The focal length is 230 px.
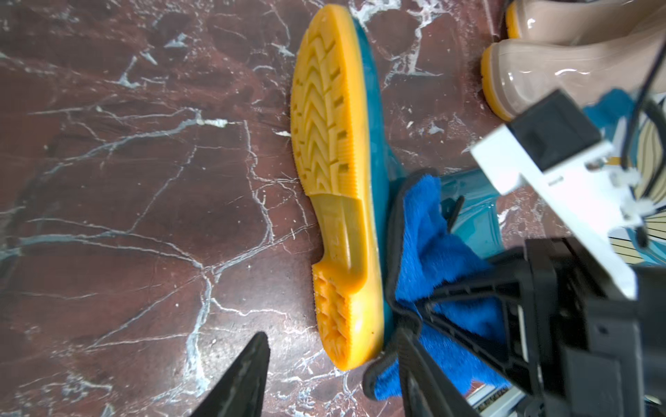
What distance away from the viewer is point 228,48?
0.18 m

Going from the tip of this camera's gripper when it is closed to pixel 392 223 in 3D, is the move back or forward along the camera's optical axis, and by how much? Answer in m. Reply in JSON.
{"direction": "forward", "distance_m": 0.065}

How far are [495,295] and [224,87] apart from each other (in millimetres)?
224

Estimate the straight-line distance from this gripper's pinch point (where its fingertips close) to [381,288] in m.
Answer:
0.07

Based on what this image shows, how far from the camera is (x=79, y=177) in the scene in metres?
0.14

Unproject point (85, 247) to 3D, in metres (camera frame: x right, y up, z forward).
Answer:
(-0.152, -0.023, 0.143)

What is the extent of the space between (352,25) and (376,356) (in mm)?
198

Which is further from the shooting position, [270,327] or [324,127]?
[270,327]

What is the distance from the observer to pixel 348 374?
215 millimetres

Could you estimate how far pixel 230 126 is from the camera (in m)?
0.18

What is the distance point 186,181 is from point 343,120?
0.12 m

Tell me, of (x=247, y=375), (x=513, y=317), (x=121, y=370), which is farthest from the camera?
(x=121, y=370)

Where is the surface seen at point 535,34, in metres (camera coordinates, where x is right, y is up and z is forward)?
(0.275, 0.219, 0.314)

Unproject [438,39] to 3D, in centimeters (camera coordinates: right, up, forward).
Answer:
(13.0, 19.1, 28.3)

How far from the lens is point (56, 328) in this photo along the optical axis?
13.6 cm

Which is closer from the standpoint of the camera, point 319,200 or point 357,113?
point 357,113

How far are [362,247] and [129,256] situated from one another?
5.98 inches

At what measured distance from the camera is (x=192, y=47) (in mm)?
172

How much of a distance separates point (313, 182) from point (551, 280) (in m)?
0.15

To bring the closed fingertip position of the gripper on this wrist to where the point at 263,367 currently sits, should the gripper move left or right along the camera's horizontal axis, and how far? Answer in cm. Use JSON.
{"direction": "left", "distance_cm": 2.6}

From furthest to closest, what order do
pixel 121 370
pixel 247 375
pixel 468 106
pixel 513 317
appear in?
pixel 468 106 > pixel 121 370 > pixel 513 317 > pixel 247 375

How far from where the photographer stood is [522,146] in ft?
0.40

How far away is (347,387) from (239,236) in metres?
0.16

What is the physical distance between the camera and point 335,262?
0.580 ft

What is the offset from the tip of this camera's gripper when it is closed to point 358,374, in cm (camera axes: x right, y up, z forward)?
(2.5, -9.6, 12.4)

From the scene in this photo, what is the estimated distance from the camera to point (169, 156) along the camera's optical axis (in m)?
0.16

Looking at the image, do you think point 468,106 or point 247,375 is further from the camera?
point 468,106
